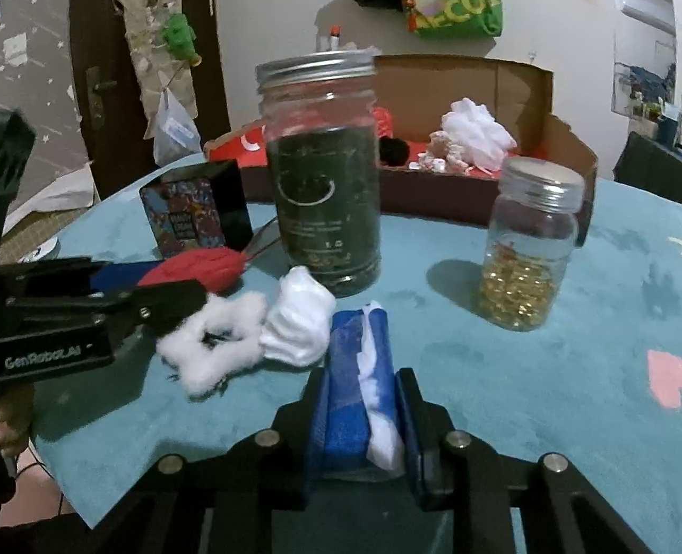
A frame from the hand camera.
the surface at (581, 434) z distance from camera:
0.09 metres
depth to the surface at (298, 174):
0.14 metres
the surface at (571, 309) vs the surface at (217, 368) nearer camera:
the surface at (217, 368)
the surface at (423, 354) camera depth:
0.14 metres
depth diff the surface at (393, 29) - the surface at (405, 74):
0.57 metres
